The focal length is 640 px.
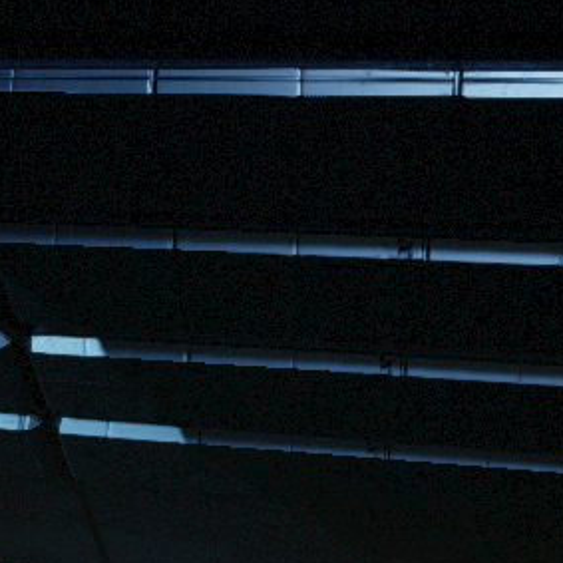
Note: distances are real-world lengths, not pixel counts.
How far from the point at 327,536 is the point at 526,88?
4450 millimetres

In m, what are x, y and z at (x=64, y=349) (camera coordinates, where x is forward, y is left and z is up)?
(4.51, 1.59, -0.51)

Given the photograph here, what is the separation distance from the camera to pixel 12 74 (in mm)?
3384

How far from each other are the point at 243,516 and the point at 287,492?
91 cm

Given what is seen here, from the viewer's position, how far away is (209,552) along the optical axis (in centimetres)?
641

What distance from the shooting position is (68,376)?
465 cm

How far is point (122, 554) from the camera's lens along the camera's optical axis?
6.60m

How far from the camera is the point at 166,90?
332 centimetres

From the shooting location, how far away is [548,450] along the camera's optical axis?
4.70 m

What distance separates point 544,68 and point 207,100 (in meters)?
1.62

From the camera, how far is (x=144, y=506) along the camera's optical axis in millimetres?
5994

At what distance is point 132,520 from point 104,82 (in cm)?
450

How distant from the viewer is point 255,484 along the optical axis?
5261 mm

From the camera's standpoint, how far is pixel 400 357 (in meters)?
4.39

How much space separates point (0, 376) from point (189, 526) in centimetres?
256

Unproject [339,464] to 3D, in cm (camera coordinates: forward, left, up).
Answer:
(500, -45, -148)

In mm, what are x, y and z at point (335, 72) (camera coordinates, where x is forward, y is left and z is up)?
(3290, -250, 1005)
